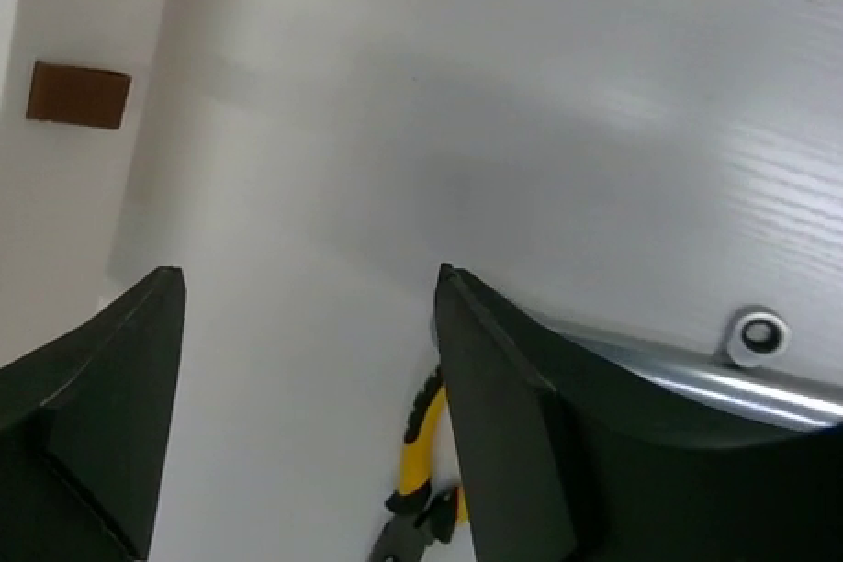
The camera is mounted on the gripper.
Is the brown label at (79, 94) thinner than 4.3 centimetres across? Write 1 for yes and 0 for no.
1
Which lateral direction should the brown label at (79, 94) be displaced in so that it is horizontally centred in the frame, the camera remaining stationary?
right
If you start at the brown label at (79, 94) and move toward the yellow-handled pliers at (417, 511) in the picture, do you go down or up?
down
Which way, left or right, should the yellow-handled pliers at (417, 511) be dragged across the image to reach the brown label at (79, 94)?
left
